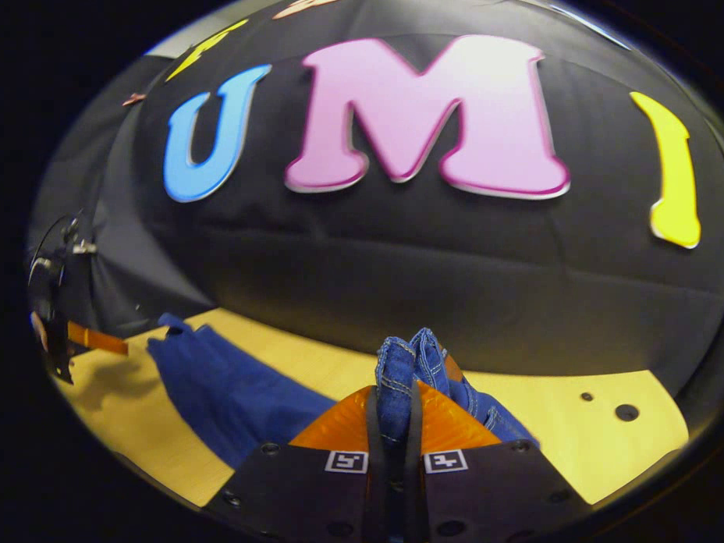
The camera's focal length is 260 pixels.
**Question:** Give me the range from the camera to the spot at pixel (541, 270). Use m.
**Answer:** About 0.325 metres

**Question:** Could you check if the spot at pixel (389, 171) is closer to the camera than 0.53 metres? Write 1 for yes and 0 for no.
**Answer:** 1

